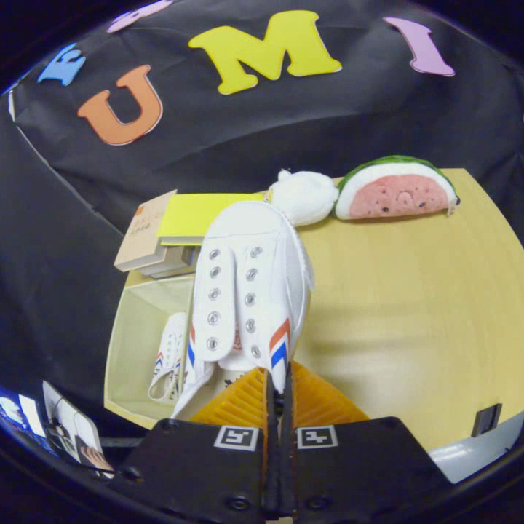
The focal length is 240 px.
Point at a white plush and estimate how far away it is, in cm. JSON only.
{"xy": [305, 195], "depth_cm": 48.4}
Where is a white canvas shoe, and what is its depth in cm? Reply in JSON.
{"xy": [245, 291], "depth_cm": 14.2}
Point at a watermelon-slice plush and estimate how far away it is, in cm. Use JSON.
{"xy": [395, 191], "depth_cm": 41.7}
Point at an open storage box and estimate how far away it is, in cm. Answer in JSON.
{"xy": [136, 342], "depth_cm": 39.3}
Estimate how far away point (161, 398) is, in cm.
36.6
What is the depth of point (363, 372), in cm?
33.3
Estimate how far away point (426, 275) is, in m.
0.404
